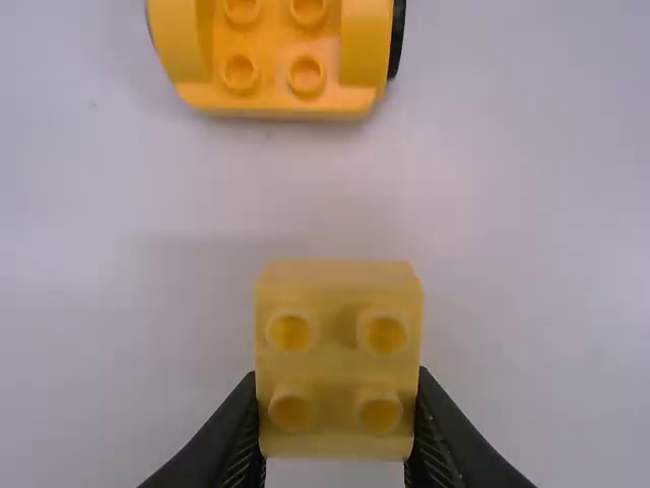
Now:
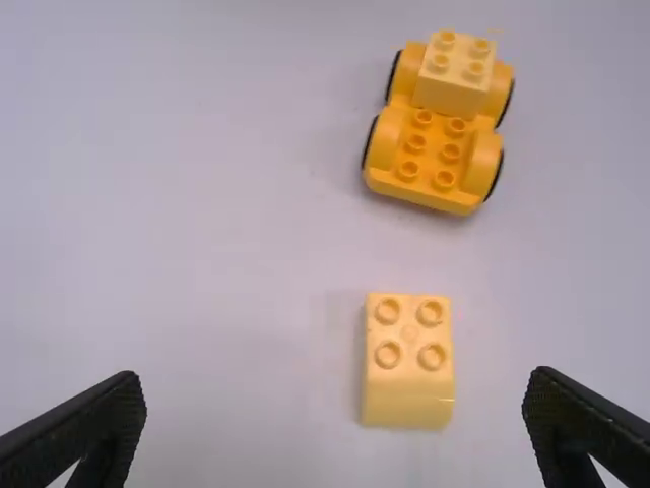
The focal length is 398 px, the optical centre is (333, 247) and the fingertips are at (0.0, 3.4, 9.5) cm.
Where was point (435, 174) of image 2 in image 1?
[287, 67]
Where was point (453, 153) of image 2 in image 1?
[310, 6]
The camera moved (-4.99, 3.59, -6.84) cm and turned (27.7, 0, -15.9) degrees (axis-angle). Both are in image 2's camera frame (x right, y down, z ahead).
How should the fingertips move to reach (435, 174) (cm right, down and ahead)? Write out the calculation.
In image 1: (287, 67)
Lens distortion: small
Corrected for the turn = (287, 67) rotated by (-27.7, 0, 15.9) degrees = (312, 263)
Parallax in x = 312 - 435 = -123 px
Pixels from centre = 312 - 333 = -21 px
Depth = (focal length * move right - pixels from centre * move ahead) / parallax = (398 * (-4.99) - (-21) * (-6.84)) / (-123) = (-1986.02 - 143.64) / (-123) = -2129.66 / (-123) = 17.3 cm
Right of the camera = (x - centre x) * depth / focal length = (435 - 333) * 17.3 / 398 = 4.4 cm
Down from the camera = (y - centre y) * depth / focal length = (174 - 247) * 17.3 / 398 = -3.2 cm
Offset = (right, down, depth) - fingertips = (4.4, -3.2, 17.3) - (0.0, 3.4, 9.5) = (4.4, -6.6, 7.8) cm
Is that point where the fingertips would close? no
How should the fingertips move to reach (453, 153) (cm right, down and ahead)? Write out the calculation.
In image 1: (310, 6)
Lens distortion: small
Corrected for the turn = (310, 6) rotated by (-27.7, 0, 15.9) degrees = (346, 223)
Parallax in x = 346 - 453 = -107 px
Pixels from centre = 346 - 333 = 13 px
Depth = (focal length * move right - pixels from centre * move ahead) / parallax = (398 * (-4.99) - 13 * (-6.84)) / (-107) = (-1986.02 - (-88.92)) / (-107) = -1897.1 / (-107) = 17.7 cm
Right of the camera = (x - centre x) * depth / focal length = (453 - 333) * 17.7 / 398 = 5.3 cm
Down from the camera = (y - centre y) * depth / focal length = (153 - 247) * 17.7 / 398 = -4.2 cm
Offset = (right, down, depth) - fingertips = (5.3, -4.2, 17.7) - (0.0, 3.4, 9.5) = (5.3, -7.6, 8.2) cm
Is that point where the fingertips would close? no
